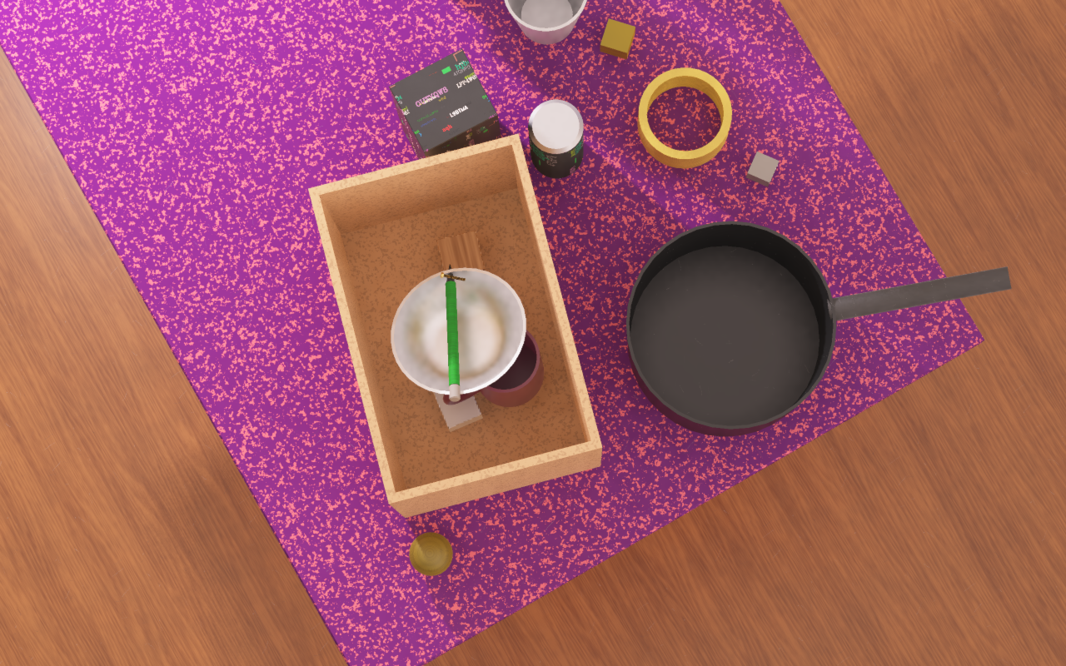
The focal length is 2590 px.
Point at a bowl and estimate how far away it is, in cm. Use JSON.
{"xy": [478, 330], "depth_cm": 247.6}
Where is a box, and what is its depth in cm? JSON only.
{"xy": [445, 107], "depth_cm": 241.1}
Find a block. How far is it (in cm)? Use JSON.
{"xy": [617, 38], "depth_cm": 259.2}
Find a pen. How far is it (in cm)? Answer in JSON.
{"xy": [452, 339], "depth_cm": 243.8}
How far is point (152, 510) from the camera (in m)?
3.32
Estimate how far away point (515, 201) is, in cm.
259.8
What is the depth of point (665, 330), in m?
2.58
